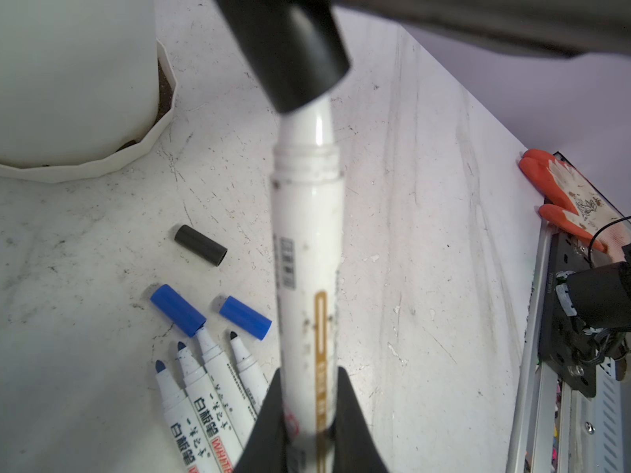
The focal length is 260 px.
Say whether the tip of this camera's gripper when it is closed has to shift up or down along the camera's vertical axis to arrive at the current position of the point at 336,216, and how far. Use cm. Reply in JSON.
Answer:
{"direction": "up", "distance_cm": 5.3}

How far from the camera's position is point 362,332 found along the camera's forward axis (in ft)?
0.717

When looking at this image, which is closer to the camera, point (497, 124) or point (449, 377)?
point (449, 377)

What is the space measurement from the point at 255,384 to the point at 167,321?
0.220 ft

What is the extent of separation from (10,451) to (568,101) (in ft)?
2.395

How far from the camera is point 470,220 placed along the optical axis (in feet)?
1.080

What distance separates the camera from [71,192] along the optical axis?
173 mm

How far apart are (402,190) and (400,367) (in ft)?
0.565

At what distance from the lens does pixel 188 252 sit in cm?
18.9

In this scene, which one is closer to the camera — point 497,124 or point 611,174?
point 497,124

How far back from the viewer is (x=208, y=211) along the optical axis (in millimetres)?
205

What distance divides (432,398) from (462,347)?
58mm

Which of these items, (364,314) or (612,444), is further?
(612,444)

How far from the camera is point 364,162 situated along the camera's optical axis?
0.965 feet

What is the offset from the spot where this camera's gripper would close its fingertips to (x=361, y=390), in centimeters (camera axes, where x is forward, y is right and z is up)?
(10.6, 3.6, -5.8)

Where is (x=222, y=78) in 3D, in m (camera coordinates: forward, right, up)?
(0.260, -0.092, 0.146)

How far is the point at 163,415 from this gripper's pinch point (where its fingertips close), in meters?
0.112

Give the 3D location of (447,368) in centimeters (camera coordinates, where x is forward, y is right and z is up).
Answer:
(23.7, 11.6, -10.9)

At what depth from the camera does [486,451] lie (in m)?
0.223

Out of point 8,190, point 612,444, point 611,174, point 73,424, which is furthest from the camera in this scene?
point 611,174

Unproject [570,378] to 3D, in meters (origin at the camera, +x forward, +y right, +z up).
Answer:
(0.287, 0.268, -0.140)

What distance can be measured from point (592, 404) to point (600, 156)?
0.415m

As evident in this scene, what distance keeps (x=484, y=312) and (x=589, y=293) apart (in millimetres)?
133

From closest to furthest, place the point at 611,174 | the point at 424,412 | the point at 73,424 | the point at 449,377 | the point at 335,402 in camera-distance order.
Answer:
1. the point at 335,402
2. the point at 73,424
3. the point at 424,412
4. the point at 449,377
5. the point at 611,174

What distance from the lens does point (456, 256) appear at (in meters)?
0.296

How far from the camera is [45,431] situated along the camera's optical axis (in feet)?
0.431

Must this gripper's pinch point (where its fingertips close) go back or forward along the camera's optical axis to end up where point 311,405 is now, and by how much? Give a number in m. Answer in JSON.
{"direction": "back", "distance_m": 0.039}
